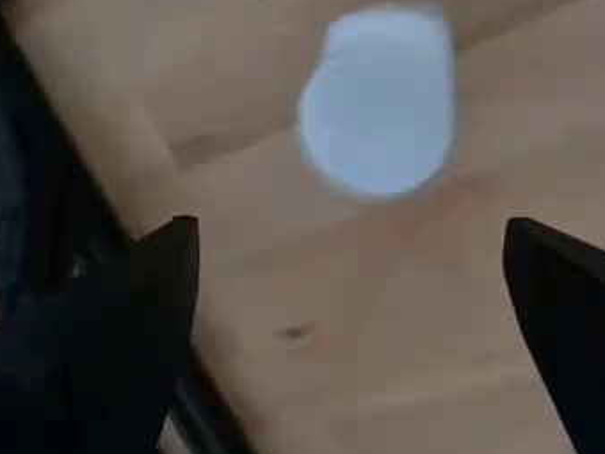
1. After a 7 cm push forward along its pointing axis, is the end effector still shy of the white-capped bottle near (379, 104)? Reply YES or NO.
NO.
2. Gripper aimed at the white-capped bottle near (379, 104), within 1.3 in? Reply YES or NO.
YES.
